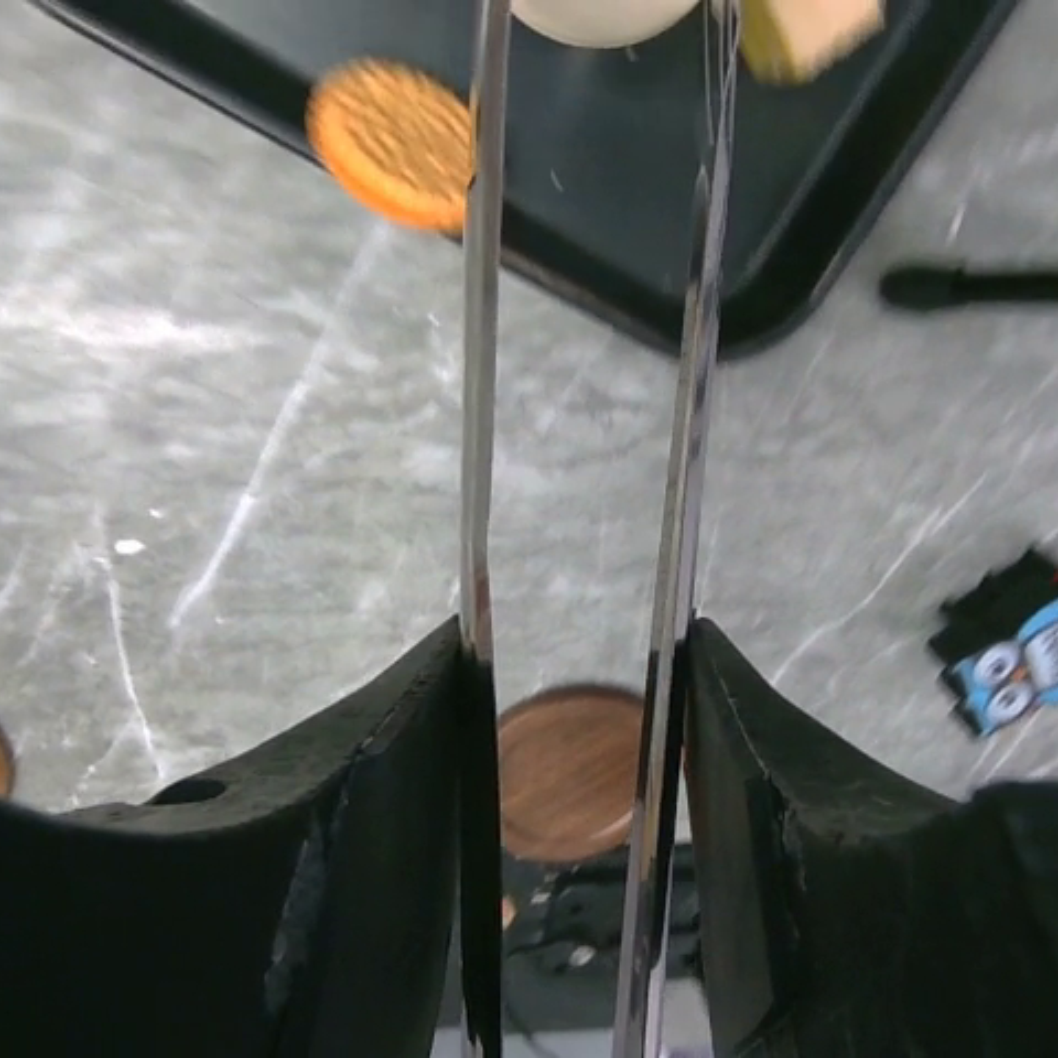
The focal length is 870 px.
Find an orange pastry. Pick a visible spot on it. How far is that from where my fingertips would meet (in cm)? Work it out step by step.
Where the fingertips would meet: at (580, 632), depth ≈ 14.9 cm
Orange pastry: at (391, 133), depth ≈ 20.6 cm
Ahead = object depth − fingertip depth = 20.6 − 14.9 = 5.7 cm
Right of the fingertips ≈ -4.7 cm
Down from the fingertips ≈ -11.2 cm
Straight-line distance = √(ahead² + right² + down²) = √(5.7² + (-4.7)² + (-11.2)²) = 13.4 cm
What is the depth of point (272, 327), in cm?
25.7
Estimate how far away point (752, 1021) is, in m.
0.07
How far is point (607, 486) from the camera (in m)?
0.30
